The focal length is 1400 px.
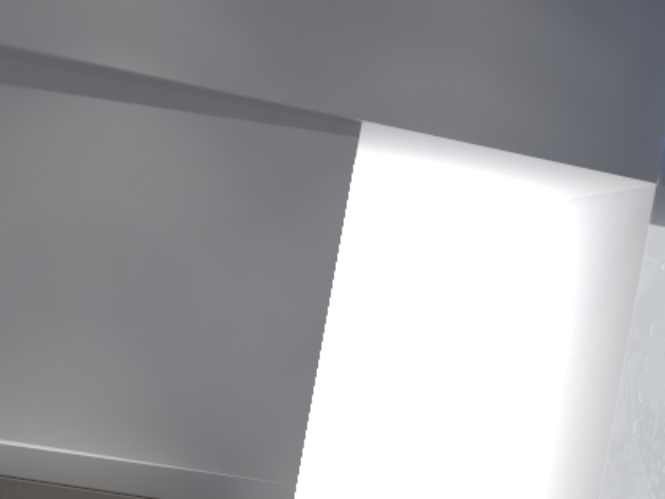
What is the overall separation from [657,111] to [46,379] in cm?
203

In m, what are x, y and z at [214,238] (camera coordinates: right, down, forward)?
(-0.35, -0.03, 4.13)

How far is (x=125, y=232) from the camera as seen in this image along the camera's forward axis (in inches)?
161

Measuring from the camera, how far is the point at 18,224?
4.04 m

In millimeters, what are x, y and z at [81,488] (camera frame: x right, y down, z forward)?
(-701, 668, 3893)

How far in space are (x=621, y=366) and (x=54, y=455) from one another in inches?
69.4

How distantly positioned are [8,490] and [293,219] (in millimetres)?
1131

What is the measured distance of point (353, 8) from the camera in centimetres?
418

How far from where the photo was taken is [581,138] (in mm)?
4322

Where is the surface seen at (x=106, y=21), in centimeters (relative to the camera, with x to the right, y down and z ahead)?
(-64, -64, 404)

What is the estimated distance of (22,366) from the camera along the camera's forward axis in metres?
4.03

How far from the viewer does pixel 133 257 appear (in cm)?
409

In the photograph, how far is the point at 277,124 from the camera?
417cm

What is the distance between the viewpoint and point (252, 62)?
412 centimetres

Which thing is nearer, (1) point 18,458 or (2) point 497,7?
(1) point 18,458

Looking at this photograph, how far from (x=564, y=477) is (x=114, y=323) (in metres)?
1.63

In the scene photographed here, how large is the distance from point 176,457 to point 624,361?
140 centimetres

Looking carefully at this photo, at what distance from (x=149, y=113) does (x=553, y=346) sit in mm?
1790

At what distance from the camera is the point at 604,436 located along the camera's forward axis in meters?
4.41
